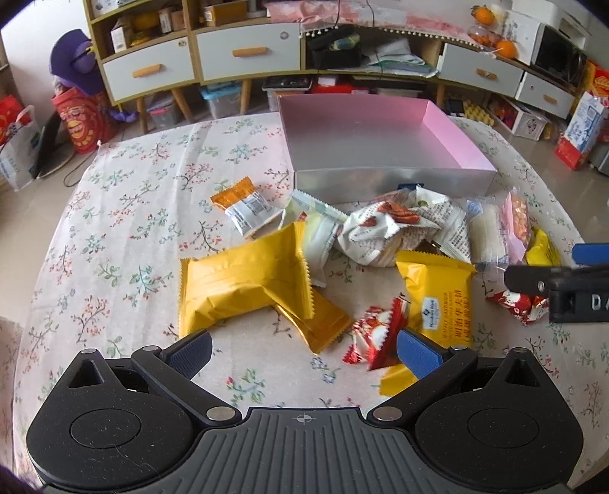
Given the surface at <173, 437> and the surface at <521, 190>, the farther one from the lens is the surface at <521, 190>.
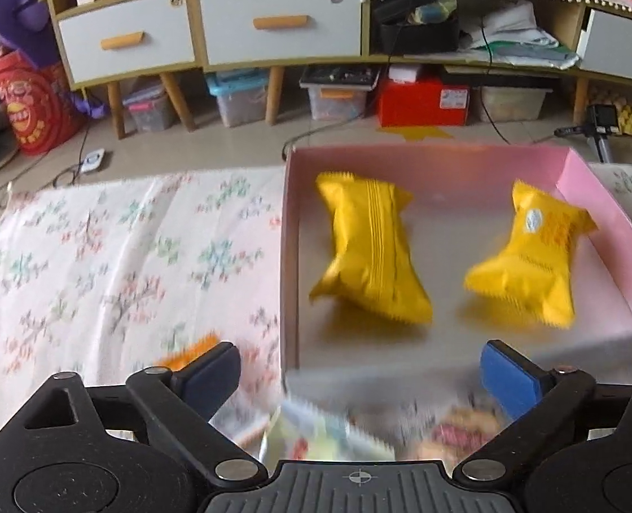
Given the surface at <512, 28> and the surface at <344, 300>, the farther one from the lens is the surface at <512, 28>.
